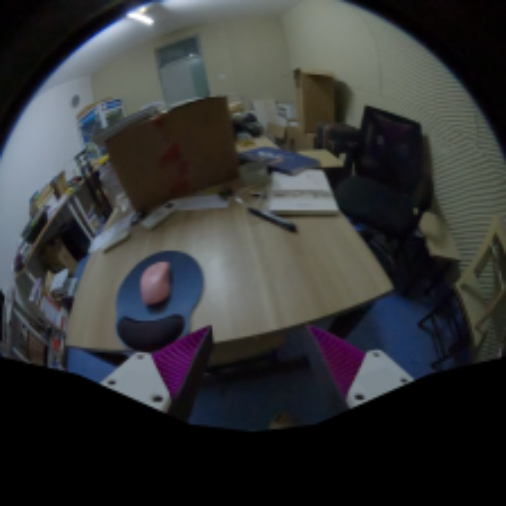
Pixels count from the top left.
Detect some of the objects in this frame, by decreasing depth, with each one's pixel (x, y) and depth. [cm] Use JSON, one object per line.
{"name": "brown cardboard box", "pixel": [297, 141], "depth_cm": 219.5}
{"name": "black office chair", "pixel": [389, 190], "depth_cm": 98.6}
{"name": "blue book", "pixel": [281, 161], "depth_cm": 67.4}
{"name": "brown cardboard box", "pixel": [188, 147], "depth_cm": 53.6}
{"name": "white book", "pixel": [306, 193], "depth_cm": 52.5}
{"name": "dark blue mouse pad", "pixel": [186, 272], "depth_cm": 40.1}
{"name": "pink computer mouse", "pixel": [154, 281], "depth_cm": 35.1}

